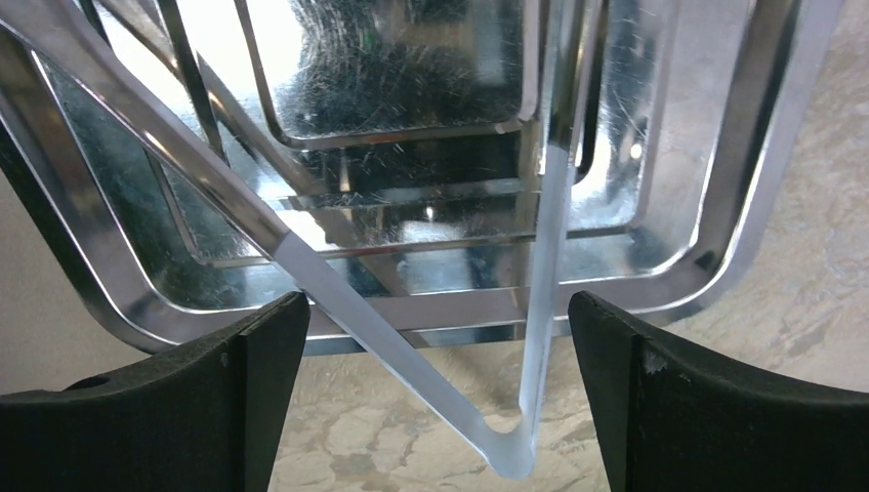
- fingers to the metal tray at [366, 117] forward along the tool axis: 2 inches
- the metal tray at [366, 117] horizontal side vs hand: Left
